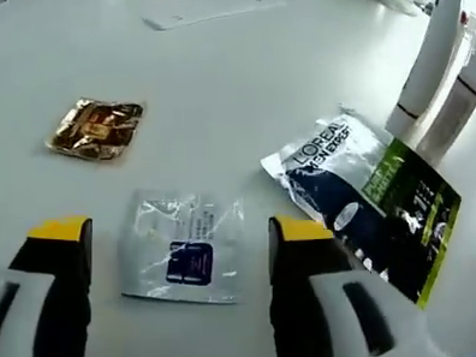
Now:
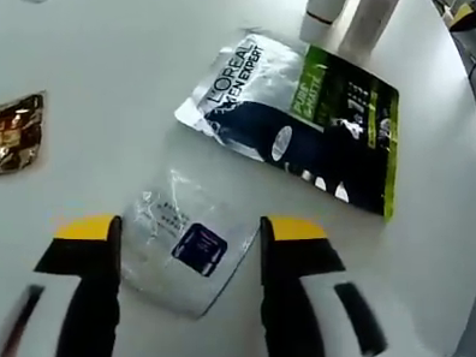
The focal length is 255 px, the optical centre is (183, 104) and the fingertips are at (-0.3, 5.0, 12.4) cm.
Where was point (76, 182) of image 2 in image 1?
[149, 188]
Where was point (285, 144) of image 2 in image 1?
[348, 219]
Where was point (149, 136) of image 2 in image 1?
[231, 174]
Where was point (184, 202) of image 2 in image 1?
[230, 226]
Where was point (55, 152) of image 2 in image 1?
[138, 157]
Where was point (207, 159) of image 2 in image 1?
[276, 209]
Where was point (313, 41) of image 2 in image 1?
[397, 134]
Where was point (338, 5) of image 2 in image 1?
[425, 102]
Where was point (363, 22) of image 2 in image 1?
[444, 121]
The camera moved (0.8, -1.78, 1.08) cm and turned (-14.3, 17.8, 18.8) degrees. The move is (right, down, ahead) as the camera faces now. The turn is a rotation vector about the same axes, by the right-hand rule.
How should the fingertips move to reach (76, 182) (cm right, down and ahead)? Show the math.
Same point in image 1: (149, 188)
Lens distortion: noticeable, but triangulation still works here
With the camera's turn undone = (149, 188) rotated by (14.3, -17.8, -18.8) degrees = (88, 146)
Parallax in y = 146 - 182 = -36 px
Pixels from centre = 146 - 104 = 42 px
Depth = (focal length · move down - pixels from centre · move ahead) / parallax = (255 · (-1.78) - 42 · 1.08) / (-36) = (-453.9 - 45.36) / (-36) = -499.26 / (-36) = 13.9 cm
Right of the camera ≈ -6.5 cm
Down from the camera ≈ 4.7 cm
Offset = (right, down, depth) - fingertips = (-6.5, 4.7, 13.9) - (-0.3, 5.0, 12.4) = (-6.2, -0.3, 1.5) cm
Between the fingers? no
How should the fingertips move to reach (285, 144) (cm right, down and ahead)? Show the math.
Same point in image 1: (348, 219)
Lens distortion: too large to triangulate
Depth by eye ≈ 14.3 cm
Right of the camera ≈ 6.1 cm
Down from the camera ≈ 2.4 cm
Offset = (right, down, depth) - fingertips = (6.1, 2.4, 14.3) - (-0.3, 5.0, 12.4) = (6.4, -2.6, 1.9) cm
Between the fingers? no
